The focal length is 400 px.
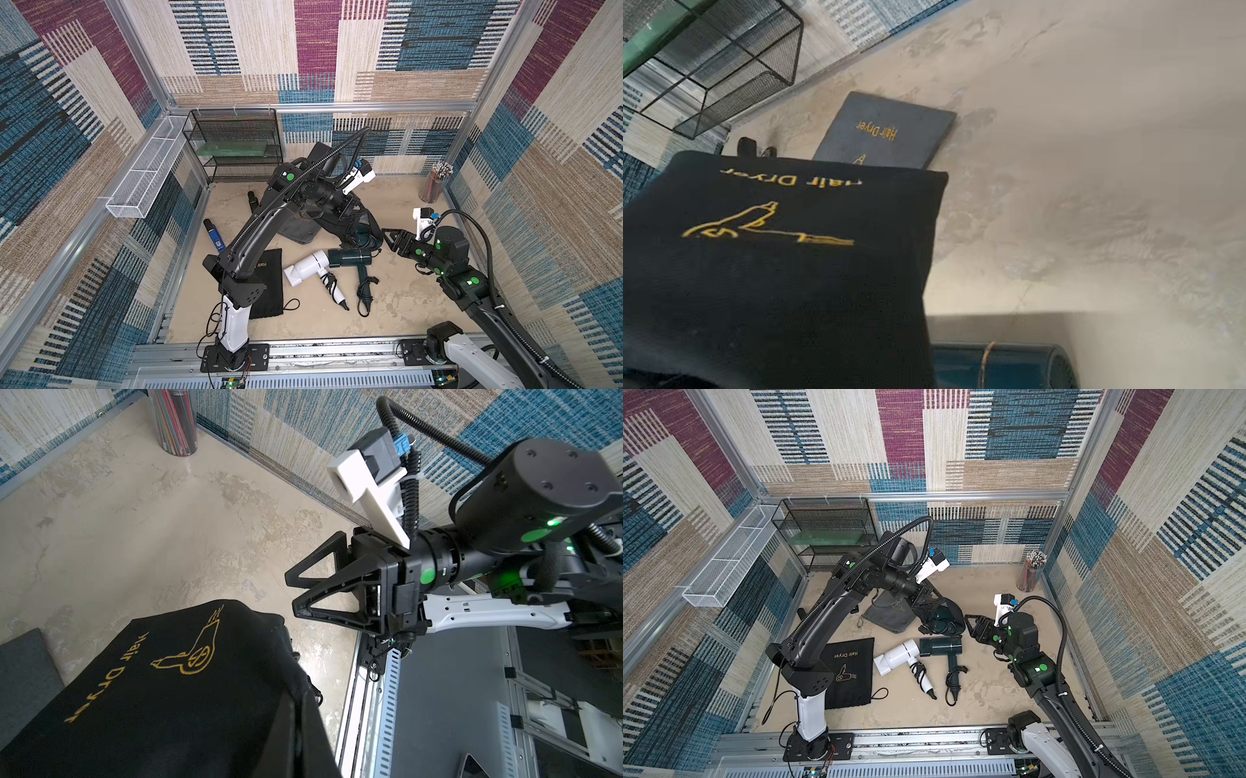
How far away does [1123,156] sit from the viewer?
1.235ft

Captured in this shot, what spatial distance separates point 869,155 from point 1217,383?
0.382 meters

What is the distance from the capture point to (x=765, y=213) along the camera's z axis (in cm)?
17.5

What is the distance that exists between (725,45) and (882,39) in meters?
0.295

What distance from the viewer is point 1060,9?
47.6 cm

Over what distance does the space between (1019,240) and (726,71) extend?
2.149 feet

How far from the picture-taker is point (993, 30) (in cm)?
51.5

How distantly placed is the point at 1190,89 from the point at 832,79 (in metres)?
0.495

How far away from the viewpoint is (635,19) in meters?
0.601

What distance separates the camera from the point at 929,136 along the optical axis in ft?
1.588

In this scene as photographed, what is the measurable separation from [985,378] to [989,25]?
0.393 metres

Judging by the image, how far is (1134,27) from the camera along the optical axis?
1.389 feet

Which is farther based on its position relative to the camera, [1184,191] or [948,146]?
[948,146]

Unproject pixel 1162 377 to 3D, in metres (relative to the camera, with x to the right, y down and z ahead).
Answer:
(0.140, 0.111, 0.303)

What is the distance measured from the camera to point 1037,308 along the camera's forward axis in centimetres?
35.5

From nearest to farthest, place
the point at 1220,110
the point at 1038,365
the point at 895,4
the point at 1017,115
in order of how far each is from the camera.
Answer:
the point at 1038,365 < the point at 1220,110 < the point at 1017,115 < the point at 895,4

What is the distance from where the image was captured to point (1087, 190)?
37.9 centimetres

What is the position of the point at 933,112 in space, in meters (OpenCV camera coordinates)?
(-0.005, -0.093, 0.498)

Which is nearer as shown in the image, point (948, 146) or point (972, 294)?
point (972, 294)

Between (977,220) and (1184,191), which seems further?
(977,220)

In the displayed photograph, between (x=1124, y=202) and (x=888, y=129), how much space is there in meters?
0.280

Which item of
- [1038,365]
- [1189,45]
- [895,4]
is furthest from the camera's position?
[895,4]

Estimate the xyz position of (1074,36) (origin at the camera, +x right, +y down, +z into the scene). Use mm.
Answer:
(135, -151, 452)
